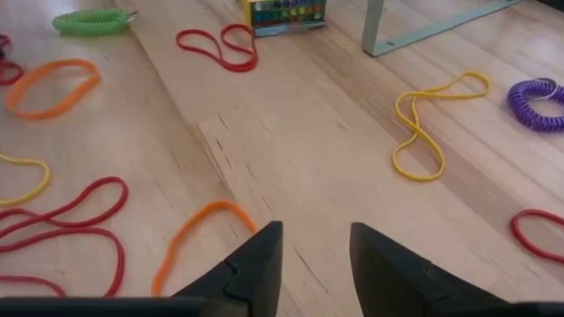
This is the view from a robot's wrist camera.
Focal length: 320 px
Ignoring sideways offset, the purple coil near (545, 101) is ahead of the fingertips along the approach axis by 5.8 inches.
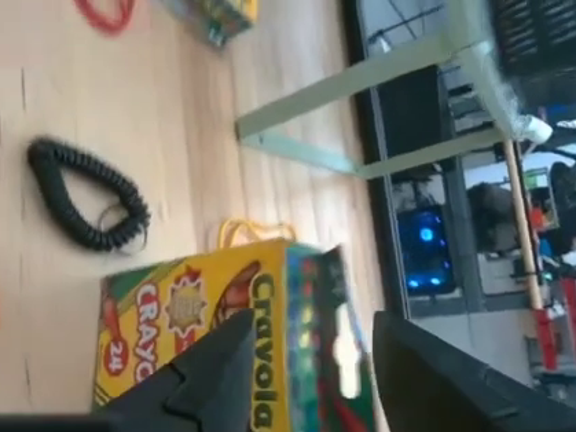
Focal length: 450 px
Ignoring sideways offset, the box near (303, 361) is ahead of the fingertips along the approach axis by 1.0 inches.
